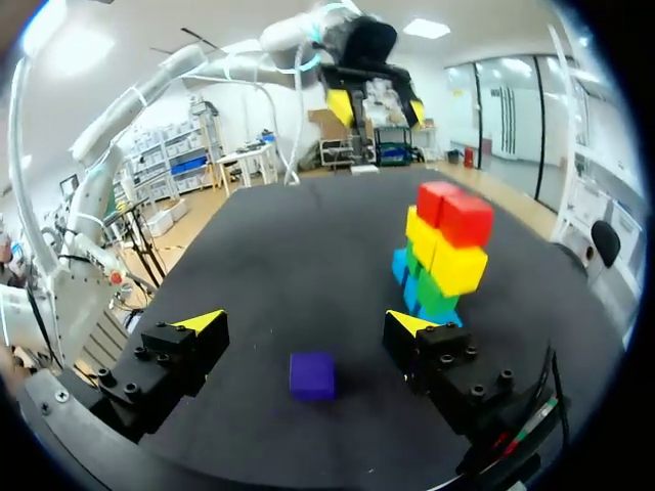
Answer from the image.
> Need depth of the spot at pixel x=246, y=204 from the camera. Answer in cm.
I'd say 52.6 cm.
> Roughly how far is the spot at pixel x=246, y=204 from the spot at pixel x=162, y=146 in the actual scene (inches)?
It comes to 186.4 in.
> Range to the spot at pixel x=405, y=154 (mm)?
3664 mm from the camera.
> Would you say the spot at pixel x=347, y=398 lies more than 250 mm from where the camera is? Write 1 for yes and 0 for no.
0
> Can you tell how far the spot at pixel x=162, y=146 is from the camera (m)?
The camera is 3.552 m from the spot at pixel x=162, y=146.
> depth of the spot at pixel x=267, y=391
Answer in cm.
It's about 13.9 cm away.
